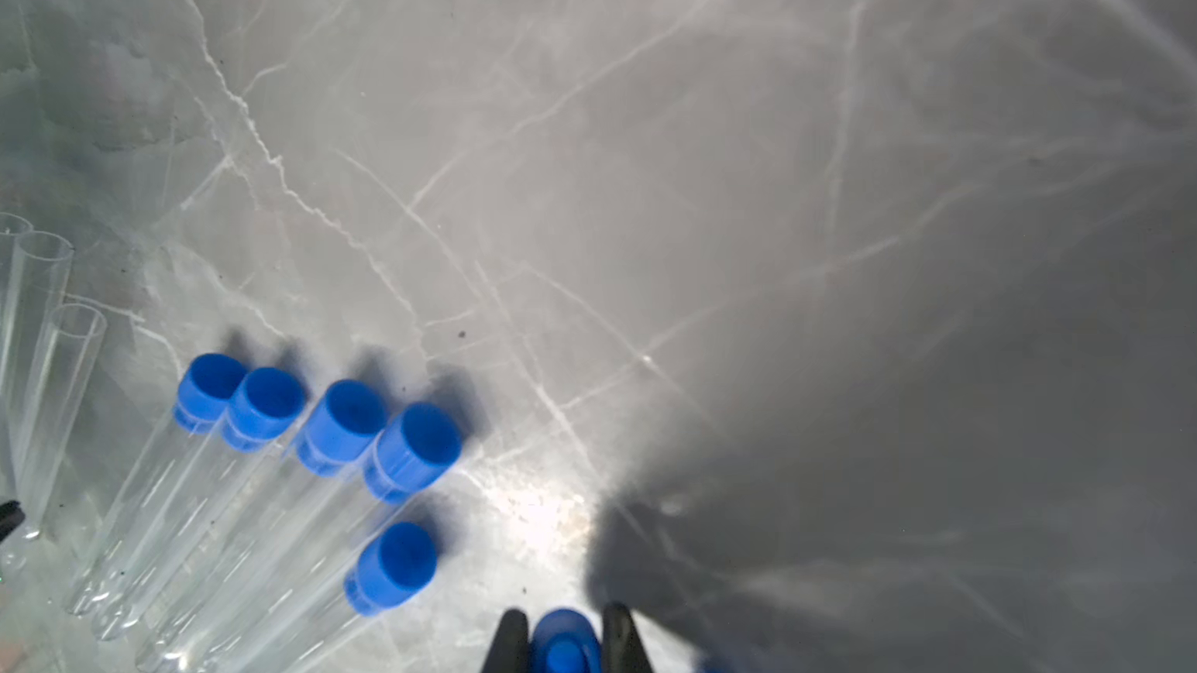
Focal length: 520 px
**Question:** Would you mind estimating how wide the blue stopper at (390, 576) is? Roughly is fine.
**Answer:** Something like 14 mm.

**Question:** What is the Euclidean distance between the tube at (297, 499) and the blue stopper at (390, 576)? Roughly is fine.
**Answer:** I get 52 mm.

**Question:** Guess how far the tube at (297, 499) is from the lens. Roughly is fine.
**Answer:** Roughly 150 mm from the viewpoint.

